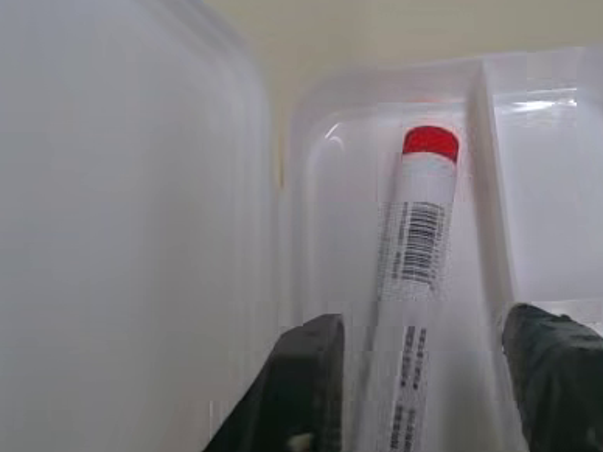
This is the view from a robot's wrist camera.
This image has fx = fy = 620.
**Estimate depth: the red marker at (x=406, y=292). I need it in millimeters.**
~139 millimeters.

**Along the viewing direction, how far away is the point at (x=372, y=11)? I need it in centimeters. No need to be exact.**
~18 centimeters.

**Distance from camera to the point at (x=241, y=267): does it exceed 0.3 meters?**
No.

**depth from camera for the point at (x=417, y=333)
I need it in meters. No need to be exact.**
~0.13 meters.

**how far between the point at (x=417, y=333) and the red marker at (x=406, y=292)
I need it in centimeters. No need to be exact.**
~1 centimeter.

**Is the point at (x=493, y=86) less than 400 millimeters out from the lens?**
Yes.

